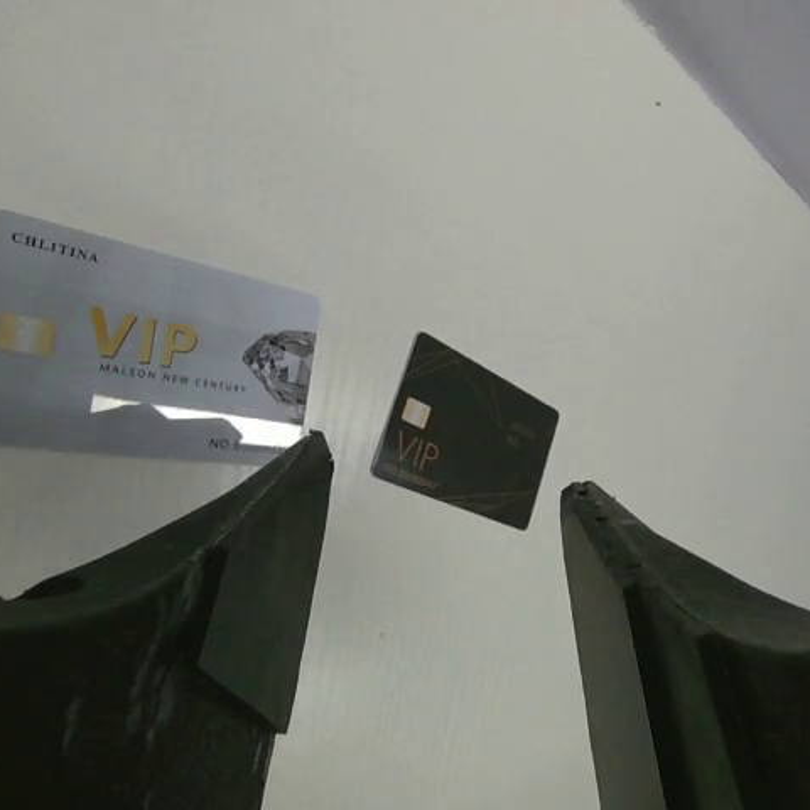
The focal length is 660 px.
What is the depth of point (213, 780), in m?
0.08
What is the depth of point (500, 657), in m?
0.26
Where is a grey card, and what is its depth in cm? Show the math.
Position in the image: (112, 346)
Edge pixels: (124, 455), (155, 253)
Span in the image = sqrt((155 - 124)**2 + (455 - 253)**2) = 204 px
True span ~ 5.0 cm
Depth = focal length * true span / span in the image = 660 * 5.0 / 204 = 16.2 cm
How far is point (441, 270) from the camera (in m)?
0.23
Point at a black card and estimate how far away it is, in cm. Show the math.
Position in the image: (464, 442)
Edge pixels: (447, 501), (492, 374)
Span in the image = sqrt((492 - 447)**2 + (501 - 374)**2) = 135 px
True span ~ 5.0 cm
Depth = focal length * true span / span in the image = 660 * 5.0 / 135 = 24.4 cm
